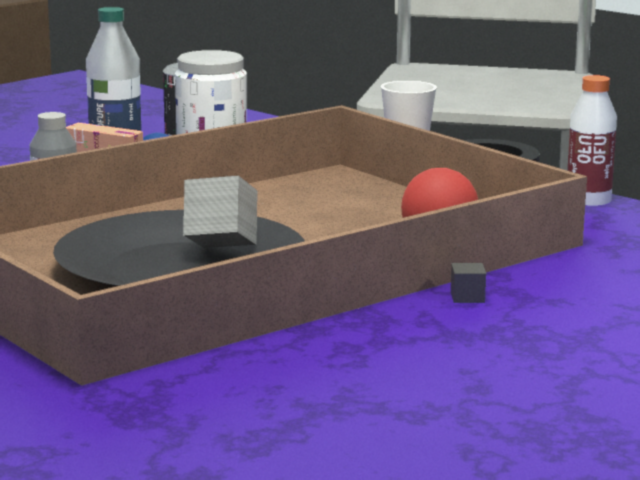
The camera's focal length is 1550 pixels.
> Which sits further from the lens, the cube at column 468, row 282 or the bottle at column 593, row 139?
the bottle
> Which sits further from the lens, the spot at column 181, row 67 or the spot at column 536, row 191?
the spot at column 181, row 67
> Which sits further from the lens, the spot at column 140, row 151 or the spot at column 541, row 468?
the spot at column 140, row 151
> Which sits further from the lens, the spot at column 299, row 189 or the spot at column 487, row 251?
the spot at column 299, row 189
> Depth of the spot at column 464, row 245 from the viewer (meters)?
1.51m
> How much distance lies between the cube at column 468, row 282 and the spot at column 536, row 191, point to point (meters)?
0.16m
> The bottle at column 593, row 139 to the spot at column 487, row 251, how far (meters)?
0.28m
